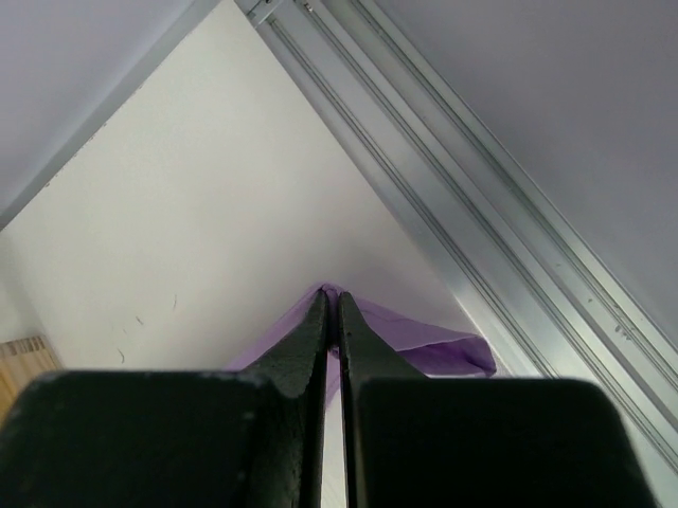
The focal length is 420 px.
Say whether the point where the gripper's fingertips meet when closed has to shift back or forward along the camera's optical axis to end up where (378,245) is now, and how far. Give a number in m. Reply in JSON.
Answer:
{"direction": "forward", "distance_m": 0.179}

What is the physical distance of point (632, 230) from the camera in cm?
27.2

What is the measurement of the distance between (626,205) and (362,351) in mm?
258

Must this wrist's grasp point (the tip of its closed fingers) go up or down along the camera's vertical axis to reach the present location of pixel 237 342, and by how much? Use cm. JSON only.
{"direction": "down", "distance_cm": 6.0}

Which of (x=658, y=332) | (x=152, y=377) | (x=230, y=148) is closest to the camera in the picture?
(x=152, y=377)

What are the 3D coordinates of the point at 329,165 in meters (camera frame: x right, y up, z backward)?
(-0.009, 0.072, -0.341)

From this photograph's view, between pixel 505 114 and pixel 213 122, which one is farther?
pixel 213 122

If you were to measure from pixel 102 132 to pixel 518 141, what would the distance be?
0.39m

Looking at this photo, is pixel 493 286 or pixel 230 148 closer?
pixel 493 286

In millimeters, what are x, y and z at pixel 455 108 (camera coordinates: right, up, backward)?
(90, 114, -326)

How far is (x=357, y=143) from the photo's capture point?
1.122ft

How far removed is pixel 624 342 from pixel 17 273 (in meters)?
0.57

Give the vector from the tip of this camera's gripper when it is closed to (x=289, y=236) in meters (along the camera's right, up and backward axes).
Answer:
(-0.040, 0.032, -0.202)

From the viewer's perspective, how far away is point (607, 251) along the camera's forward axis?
0.953 ft

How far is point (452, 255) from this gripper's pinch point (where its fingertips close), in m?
0.19

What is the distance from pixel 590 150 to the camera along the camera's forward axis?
0.864 ft

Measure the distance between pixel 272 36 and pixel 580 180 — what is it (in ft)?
0.91

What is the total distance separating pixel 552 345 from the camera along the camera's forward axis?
11.84 inches

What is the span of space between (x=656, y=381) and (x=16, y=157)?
1.966ft

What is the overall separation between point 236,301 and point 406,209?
0.17 metres

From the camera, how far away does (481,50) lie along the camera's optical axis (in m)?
0.29

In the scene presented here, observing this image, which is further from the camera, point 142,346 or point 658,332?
point 142,346

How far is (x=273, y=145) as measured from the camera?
35.7 centimetres

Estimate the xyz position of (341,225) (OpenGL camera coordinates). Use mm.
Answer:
(1, 22, -338)

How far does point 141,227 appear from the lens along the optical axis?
0.40 m

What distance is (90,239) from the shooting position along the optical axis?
1.366 ft

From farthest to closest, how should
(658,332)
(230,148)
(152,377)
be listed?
(230,148), (658,332), (152,377)
